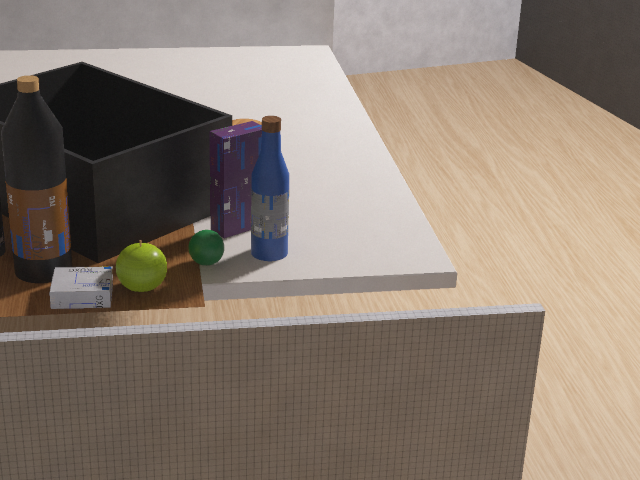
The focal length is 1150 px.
the ball at (206, 247) observed depth = 178 centimetres
farther from viewpoint pixel (292, 69) vs the bottle at (36, 186) = pixel (292, 69)
the box at (81, 287) depth from viewpoint = 168 centimetres
far object pixel (32, 354) vs pixel (217, 248) = pixel (217, 248)
pixel (154, 167) z-depth = 184 centimetres
measured depth of pixel (266, 140) = 176 centimetres
distance camera to pixel (235, 475) = 151 centimetres
depth to pixel (591, 250) = 349 centimetres
